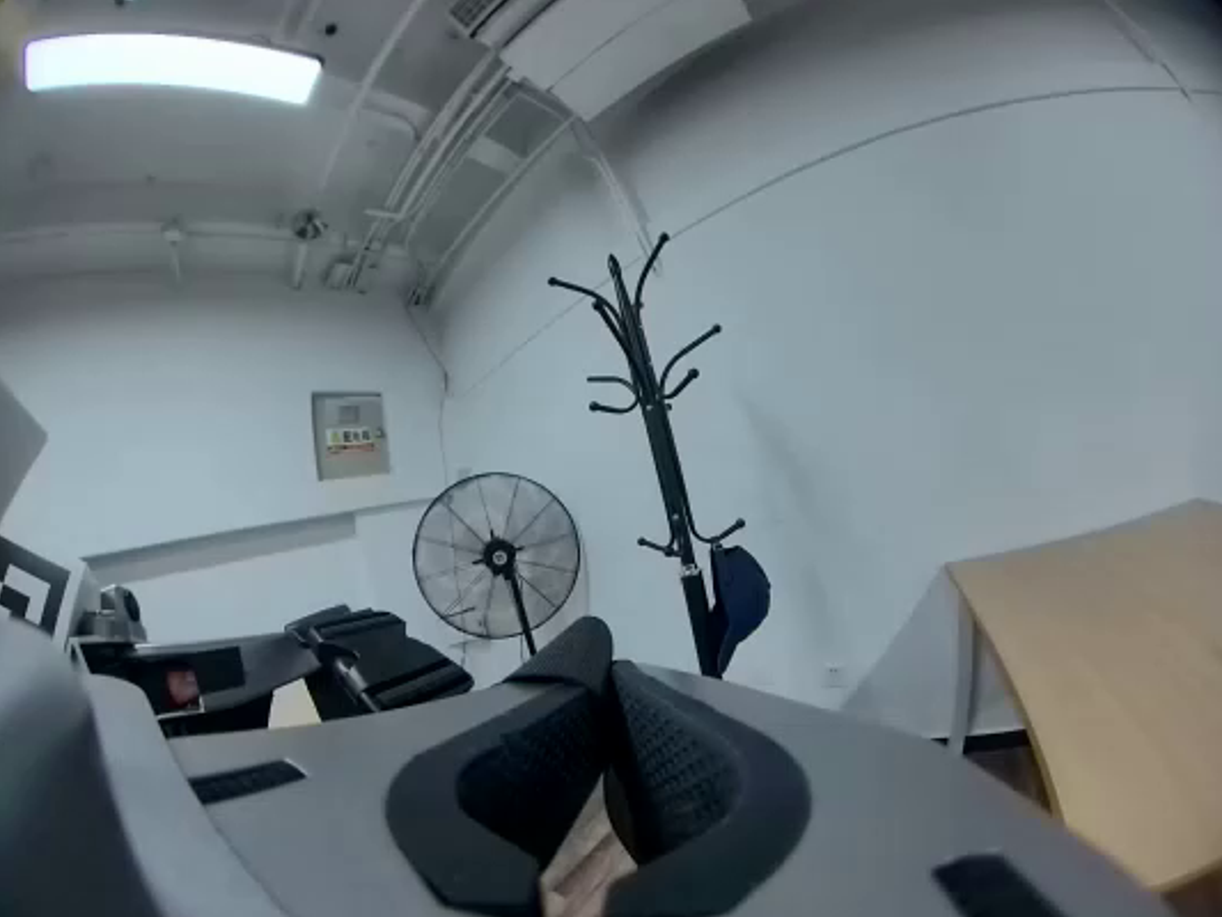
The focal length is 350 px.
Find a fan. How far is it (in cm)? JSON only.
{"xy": [496, 546], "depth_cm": 165.5}
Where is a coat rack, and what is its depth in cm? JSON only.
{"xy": [624, 319], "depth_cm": 79.2}
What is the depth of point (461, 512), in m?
1.615
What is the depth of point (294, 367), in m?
1.728
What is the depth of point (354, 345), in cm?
202.8
